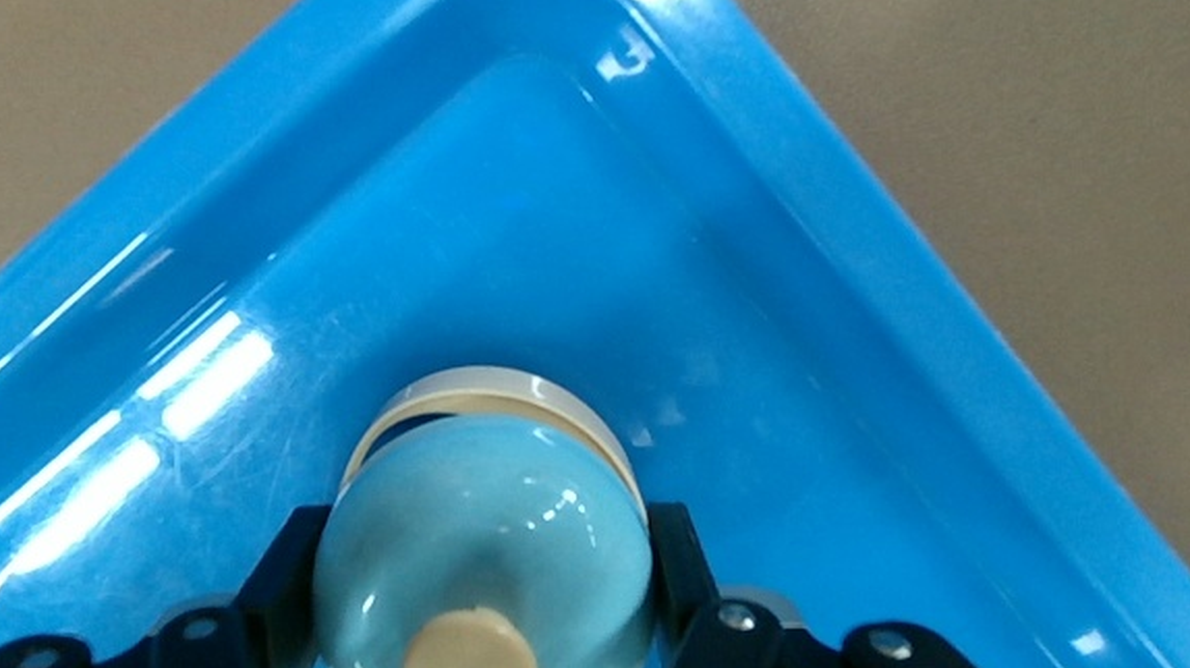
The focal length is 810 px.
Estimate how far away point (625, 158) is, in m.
0.159
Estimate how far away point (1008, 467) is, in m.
0.136
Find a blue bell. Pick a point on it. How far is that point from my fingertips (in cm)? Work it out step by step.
Where the fingertips would meet: at (488, 538), depth ≈ 16.4 cm
Blue bell: at (498, 515), depth ≈ 12.4 cm
Ahead = object depth - fingertip depth = 12.4 - 16.4 = -4.0 cm
Right of the fingertips ≈ 0.4 cm
Down from the fingertips ≈ -1.8 cm
Distance = sqrt(ahead^2 + right^2 + down^2) = sqrt((-4.0)^2 + 0.4^2 + (-1.8)^2) = 4.4 cm
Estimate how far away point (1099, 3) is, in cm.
15.9
